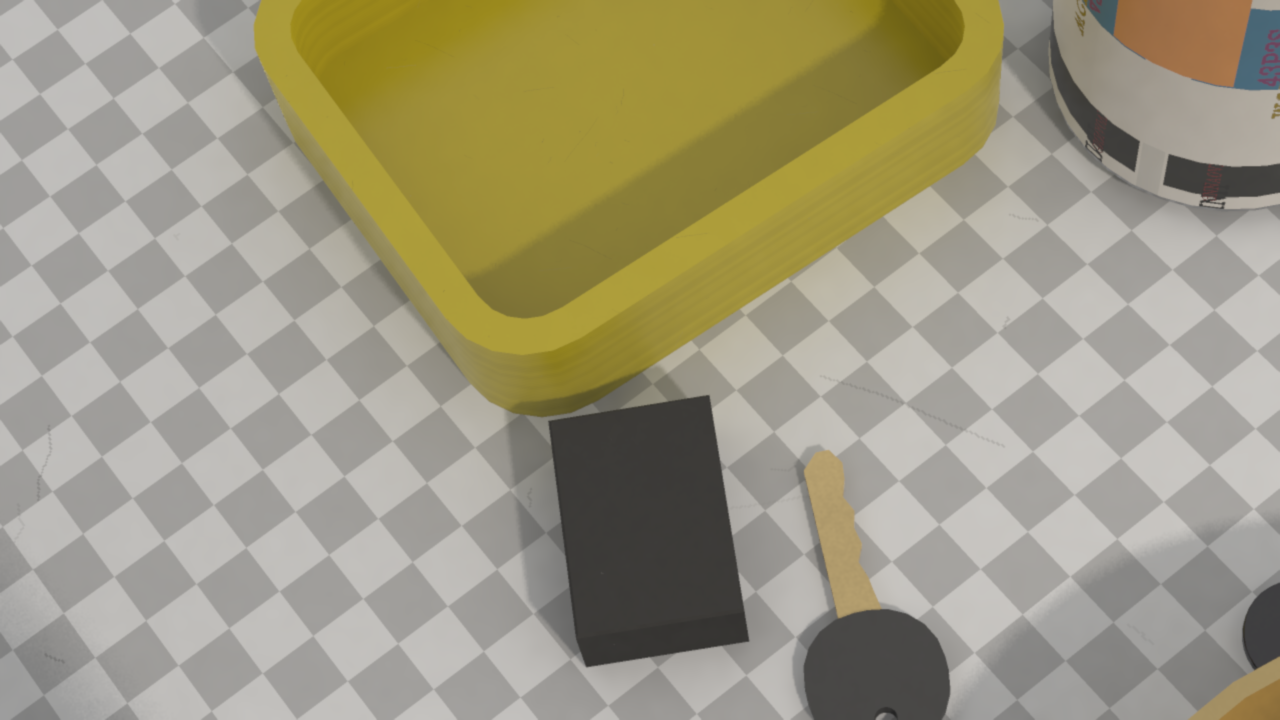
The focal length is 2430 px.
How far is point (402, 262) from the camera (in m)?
0.44
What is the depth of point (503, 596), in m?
0.43
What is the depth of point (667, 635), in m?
0.42
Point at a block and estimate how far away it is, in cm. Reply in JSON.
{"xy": [647, 532], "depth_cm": 41.9}
